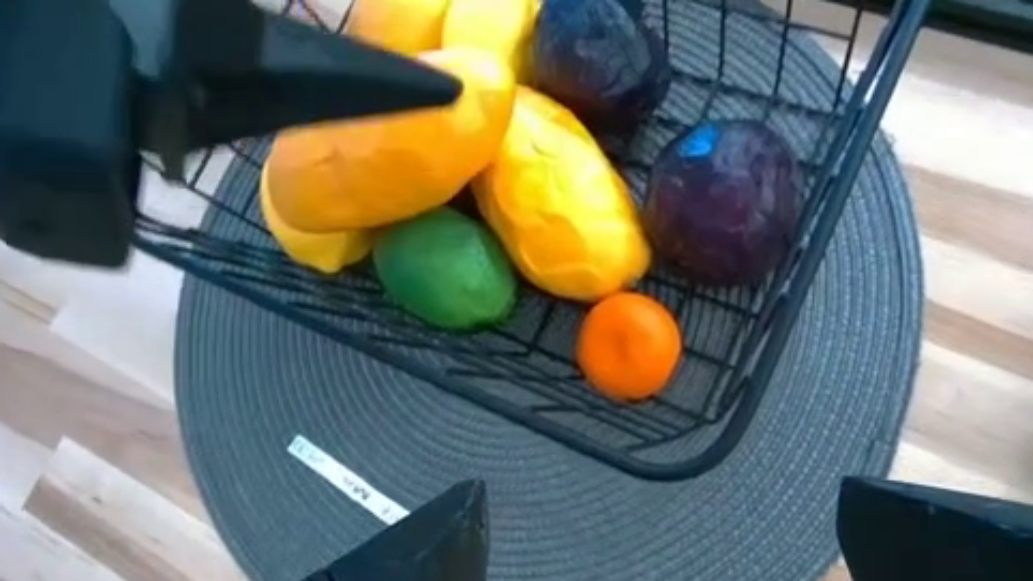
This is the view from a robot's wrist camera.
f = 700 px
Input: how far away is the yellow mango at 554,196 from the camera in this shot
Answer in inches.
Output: Around 11.2 in
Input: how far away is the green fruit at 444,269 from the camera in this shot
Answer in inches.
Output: Around 11.6 in
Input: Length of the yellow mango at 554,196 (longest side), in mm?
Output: Around 78 mm
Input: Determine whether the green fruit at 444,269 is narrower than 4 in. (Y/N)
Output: Y
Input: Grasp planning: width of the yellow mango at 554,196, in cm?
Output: Around 5.5 cm
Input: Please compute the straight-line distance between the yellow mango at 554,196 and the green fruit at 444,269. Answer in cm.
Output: Around 5.6 cm
